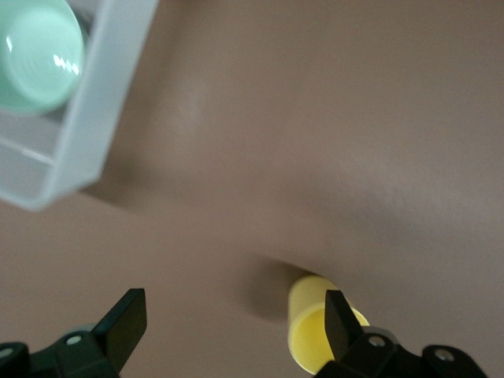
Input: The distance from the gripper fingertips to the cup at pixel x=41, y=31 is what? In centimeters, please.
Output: Roughly 34.0 centimeters
